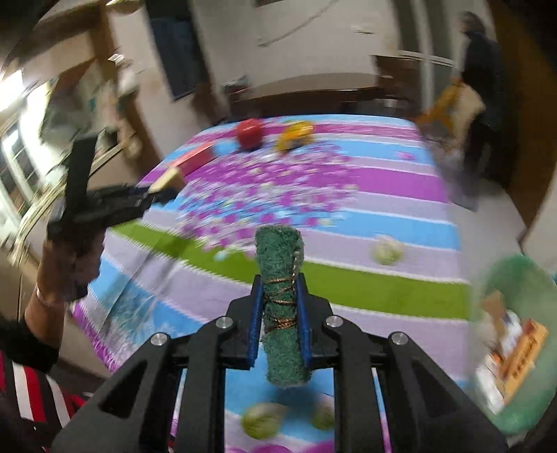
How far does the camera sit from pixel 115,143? It's about 134.2 cm away.
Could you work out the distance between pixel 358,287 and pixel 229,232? About 18.7 cm.
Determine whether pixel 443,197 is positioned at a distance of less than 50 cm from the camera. Yes
